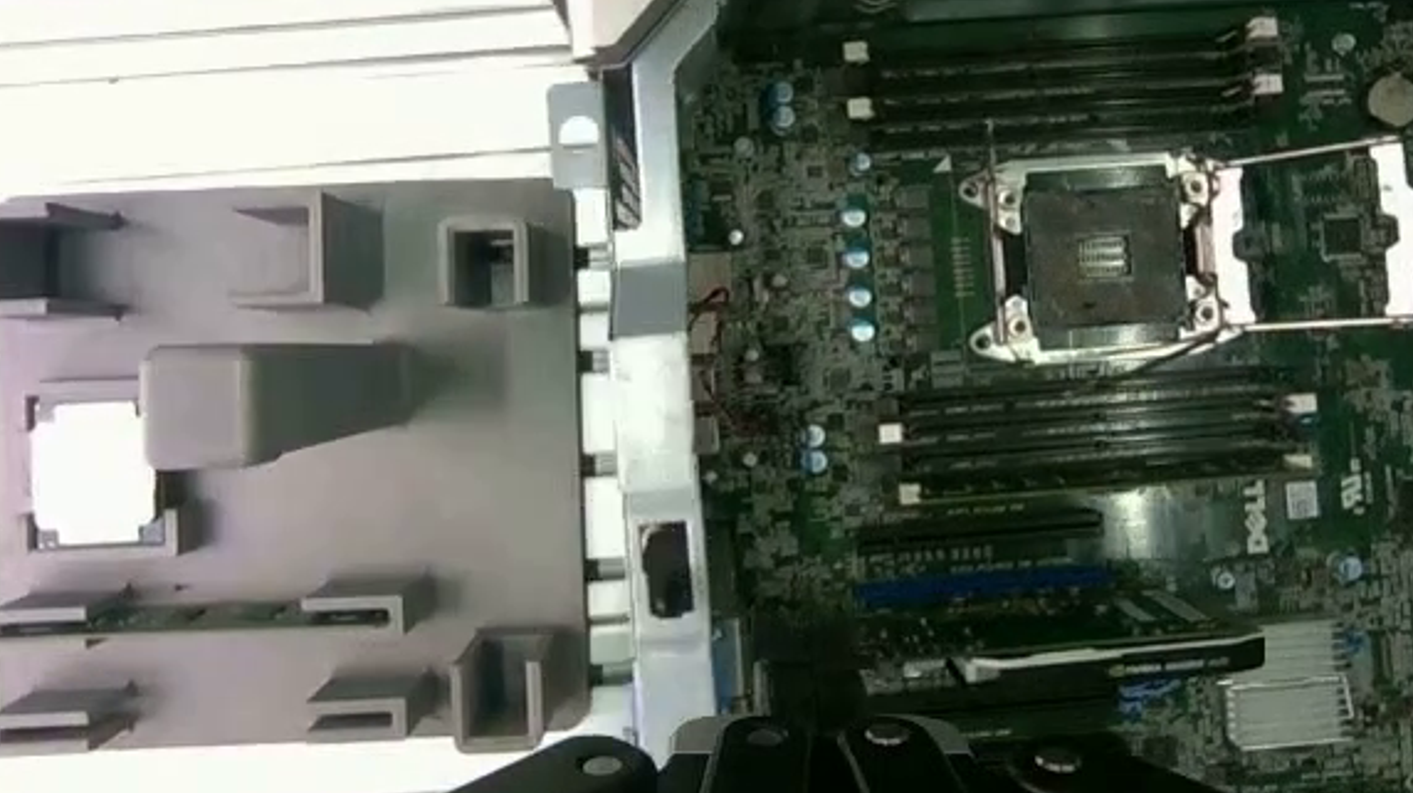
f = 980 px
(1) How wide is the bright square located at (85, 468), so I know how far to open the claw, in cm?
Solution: 4.4 cm.
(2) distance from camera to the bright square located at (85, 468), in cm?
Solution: 34.9 cm.
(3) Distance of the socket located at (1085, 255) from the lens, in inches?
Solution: 14.1 in.
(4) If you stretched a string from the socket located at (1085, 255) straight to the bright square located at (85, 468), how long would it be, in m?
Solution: 0.371 m.
